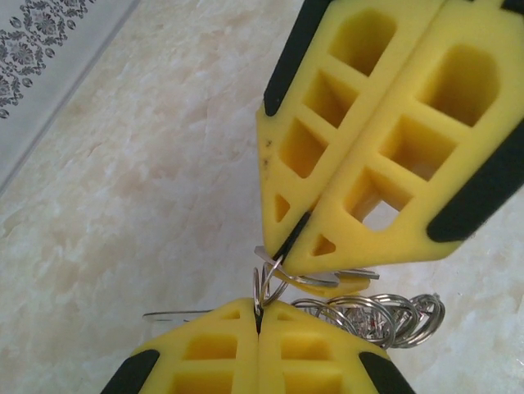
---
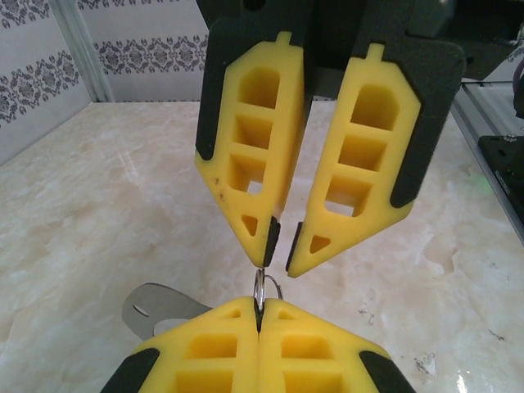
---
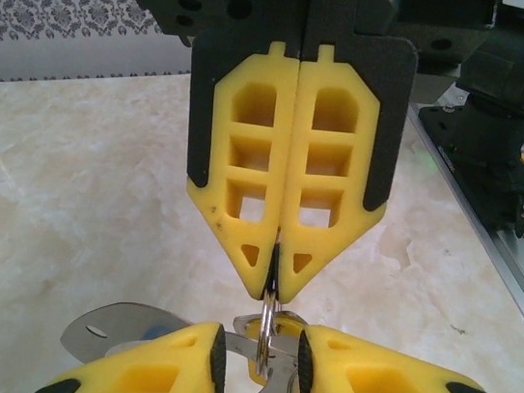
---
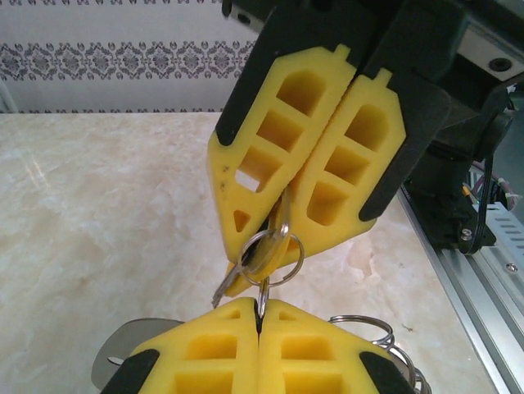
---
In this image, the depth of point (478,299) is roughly 302 millimeters.
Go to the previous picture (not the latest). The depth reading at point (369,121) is 89 millimeters.
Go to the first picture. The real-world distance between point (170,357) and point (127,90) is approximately 494 millimeters.
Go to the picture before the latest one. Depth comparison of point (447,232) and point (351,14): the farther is point (447,232).
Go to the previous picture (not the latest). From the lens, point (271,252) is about 99 millimeters away.
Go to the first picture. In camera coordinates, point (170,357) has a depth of 62 millimeters.
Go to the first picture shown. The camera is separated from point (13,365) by 360 millimeters.
